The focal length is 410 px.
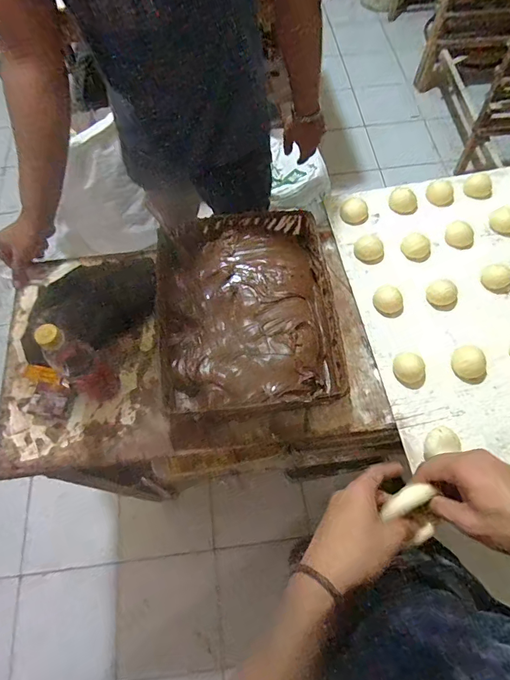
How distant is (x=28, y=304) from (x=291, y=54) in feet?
2.387

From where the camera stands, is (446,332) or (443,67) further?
(443,67)

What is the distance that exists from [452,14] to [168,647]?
2995 millimetres

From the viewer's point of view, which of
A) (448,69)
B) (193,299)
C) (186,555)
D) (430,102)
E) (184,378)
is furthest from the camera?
(430,102)

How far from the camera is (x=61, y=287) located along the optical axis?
0.702 metres

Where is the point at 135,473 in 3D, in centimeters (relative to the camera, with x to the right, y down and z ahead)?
(-26.5, 29.6, 91.4)

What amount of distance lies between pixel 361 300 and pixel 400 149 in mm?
1777

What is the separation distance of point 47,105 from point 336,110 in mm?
2037

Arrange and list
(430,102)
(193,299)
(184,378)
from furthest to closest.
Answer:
(430,102), (193,299), (184,378)

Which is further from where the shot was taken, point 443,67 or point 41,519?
point 443,67

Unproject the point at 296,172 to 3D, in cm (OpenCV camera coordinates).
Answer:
(16.2, -64.5, 158.9)

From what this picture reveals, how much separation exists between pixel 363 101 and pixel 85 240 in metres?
1.714

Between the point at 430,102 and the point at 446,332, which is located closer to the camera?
the point at 446,332

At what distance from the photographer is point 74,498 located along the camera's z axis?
1442 millimetres

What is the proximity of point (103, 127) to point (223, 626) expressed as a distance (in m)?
1.689

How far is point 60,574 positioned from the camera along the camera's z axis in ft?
4.489

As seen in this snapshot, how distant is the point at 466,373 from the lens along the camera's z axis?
2.112 feet

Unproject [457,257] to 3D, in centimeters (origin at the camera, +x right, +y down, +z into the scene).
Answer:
(38.0, -15.5, 76.9)

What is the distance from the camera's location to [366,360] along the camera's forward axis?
69.1 cm

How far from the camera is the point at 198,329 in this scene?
70.2 centimetres

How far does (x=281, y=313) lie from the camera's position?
0.688 metres

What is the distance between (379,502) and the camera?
43.2 cm

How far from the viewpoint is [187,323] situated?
27.86 inches
